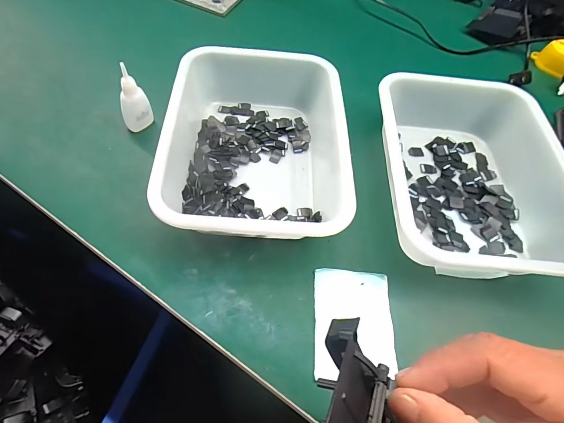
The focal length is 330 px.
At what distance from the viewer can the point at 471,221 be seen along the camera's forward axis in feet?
1.256

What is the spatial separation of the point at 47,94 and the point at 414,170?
0.477 metres

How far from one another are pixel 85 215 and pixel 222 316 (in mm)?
178

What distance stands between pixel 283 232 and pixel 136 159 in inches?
8.04

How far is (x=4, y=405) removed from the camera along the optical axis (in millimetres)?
407

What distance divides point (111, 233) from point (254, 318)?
0.547 feet

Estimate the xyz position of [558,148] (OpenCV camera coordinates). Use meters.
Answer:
(0.285, -0.065, 0.370)

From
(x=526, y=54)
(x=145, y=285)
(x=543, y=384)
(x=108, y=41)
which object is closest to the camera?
(x=543, y=384)

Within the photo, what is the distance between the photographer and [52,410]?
448 mm

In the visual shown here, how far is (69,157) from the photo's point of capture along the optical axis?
1.196ft

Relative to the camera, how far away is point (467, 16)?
2.080 feet

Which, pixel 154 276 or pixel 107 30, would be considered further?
pixel 107 30

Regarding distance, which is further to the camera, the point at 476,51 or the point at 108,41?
the point at 476,51

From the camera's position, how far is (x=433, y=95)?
1.396 feet

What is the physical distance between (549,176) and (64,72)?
60.2cm

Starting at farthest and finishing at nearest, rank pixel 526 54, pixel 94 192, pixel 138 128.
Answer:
pixel 526 54 > pixel 138 128 > pixel 94 192

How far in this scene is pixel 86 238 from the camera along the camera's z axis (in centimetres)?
32.1

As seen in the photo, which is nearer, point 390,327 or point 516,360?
point 516,360

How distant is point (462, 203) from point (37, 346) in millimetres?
603

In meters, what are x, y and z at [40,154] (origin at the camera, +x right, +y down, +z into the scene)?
(-0.274, -0.065, 0.360)

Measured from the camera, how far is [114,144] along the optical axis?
15.20 inches

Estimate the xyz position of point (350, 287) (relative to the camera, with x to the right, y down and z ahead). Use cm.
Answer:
(6.5, 7.4, 33.0)

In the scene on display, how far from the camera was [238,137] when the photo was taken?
401 millimetres
